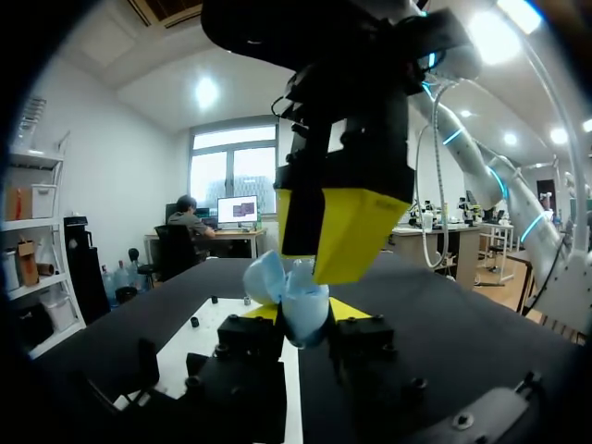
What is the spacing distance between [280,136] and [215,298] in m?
2.917

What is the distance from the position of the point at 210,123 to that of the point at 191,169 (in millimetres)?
865

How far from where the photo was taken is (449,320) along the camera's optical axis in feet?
0.631

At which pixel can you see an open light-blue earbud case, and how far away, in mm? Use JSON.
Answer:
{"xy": [289, 298], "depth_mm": 88}

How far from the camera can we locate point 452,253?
1379 millimetres

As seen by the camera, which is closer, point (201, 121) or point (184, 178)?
point (201, 121)

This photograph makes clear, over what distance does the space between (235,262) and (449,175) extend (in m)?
3.540

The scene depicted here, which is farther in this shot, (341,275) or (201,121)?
(201,121)

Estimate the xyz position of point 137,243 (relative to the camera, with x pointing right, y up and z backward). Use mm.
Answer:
(-2142, -226, -1799)

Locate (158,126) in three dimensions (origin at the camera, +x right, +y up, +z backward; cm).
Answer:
(-221.4, 151.4, -203.5)

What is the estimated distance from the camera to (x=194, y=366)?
9.9 centimetres

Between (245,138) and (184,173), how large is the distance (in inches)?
48.34

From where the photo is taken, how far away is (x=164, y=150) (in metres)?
2.266

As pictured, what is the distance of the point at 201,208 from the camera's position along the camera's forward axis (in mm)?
2676

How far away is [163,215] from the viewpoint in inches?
92.54

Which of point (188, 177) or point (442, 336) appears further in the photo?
point (188, 177)

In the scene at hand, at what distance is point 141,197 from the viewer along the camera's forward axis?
1.876 meters

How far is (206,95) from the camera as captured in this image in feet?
5.985
